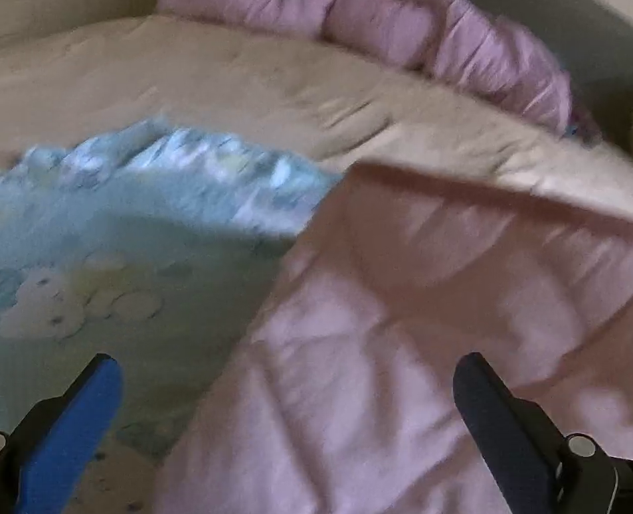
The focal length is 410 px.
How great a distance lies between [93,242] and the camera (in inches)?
11.70

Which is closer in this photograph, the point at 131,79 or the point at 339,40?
the point at 131,79

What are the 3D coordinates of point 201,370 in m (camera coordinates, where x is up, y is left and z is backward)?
(-0.071, 0.071, -0.242)

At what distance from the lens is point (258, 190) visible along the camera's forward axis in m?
0.380

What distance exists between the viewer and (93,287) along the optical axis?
0.265 meters

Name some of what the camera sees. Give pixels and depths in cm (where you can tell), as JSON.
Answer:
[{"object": "pink quilted jacket", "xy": [452, 355]}, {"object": "blue cartoon-cat blanket", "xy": [18, 289], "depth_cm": 24.0}]

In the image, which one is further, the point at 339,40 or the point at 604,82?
the point at 604,82

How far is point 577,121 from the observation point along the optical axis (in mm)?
1144

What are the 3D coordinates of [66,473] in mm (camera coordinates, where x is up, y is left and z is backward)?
(-47, 52, -66)

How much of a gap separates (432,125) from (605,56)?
1.392 meters

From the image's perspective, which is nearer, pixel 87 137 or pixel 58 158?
pixel 58 158

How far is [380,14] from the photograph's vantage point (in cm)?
105.3

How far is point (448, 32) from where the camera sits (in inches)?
39.60

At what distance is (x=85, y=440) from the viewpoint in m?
0.077

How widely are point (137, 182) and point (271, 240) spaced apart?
143 millimetres

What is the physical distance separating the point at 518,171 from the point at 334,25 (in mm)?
764

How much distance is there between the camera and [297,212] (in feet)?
1.222

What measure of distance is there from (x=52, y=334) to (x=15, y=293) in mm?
51
